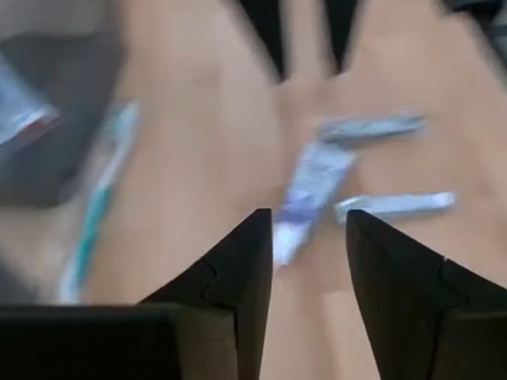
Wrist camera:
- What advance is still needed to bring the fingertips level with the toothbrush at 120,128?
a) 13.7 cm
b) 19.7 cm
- b
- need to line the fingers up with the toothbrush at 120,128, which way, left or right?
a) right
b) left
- b
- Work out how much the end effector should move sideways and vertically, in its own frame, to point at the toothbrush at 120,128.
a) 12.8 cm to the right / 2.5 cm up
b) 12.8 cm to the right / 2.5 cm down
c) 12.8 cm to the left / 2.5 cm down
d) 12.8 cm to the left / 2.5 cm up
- c
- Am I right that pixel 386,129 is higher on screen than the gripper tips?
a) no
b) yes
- b
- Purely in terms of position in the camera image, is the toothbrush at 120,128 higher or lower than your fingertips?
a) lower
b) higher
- b
